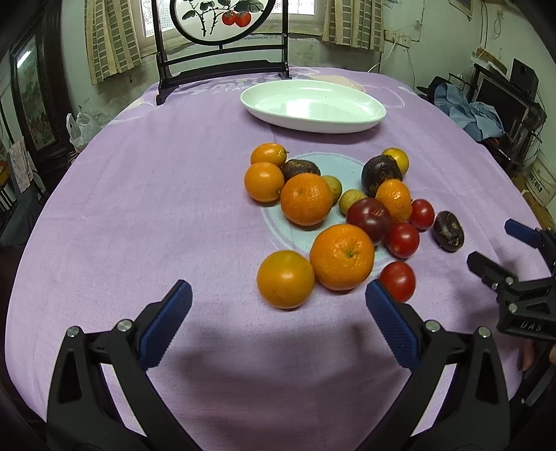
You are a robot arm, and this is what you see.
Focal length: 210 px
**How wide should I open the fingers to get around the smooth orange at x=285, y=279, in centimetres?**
I'd estimate 3.6 cm.

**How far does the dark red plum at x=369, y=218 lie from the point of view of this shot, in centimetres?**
About 14.7 cm.

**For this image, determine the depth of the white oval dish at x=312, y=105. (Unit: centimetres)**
The depth is 35.3 cm.

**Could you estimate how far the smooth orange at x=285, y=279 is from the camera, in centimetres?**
Approximately 12.0 cm.

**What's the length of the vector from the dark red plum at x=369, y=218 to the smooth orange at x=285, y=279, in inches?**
3.0 in

